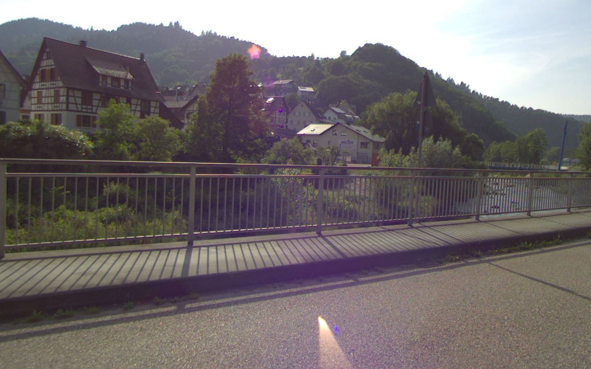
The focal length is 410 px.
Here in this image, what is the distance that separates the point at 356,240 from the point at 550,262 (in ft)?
10.4

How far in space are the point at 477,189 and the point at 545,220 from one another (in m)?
1.86

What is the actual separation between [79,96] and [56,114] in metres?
3.29

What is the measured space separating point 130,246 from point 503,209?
19987mm

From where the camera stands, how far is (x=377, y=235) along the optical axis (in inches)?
300

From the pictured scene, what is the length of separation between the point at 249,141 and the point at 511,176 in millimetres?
31333

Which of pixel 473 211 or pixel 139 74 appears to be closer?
pixel 473 211

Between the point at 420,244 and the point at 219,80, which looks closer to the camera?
the point at 420,244

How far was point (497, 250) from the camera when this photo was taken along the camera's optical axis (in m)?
7.65

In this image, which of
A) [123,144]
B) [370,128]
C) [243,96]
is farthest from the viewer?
[370,128]

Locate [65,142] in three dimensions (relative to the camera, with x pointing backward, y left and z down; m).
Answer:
(-32.16, 18.07, -3.21)

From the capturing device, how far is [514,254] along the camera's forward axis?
7521 mm

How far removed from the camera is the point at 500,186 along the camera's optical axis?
1075cm

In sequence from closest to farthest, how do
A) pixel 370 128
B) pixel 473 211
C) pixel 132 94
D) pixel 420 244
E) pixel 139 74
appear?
1. pixel 420 244
2. pixel 473 211
3. pixel 132 94
4. pixel 139 74
5. pixel 370 128

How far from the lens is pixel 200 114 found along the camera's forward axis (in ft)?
128

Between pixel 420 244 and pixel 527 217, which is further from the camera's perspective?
pixel 527 217

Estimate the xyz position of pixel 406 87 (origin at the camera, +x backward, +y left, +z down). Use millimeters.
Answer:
(-78109, -21157, -17868)

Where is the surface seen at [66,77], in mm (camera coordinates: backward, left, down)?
(-47619, 26743, -12077)

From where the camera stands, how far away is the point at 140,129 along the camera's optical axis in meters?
37.3

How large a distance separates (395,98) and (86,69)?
52.6 metres

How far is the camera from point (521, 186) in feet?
37.0

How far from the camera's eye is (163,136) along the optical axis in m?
37.0

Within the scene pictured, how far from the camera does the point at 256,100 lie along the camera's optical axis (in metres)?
41.4
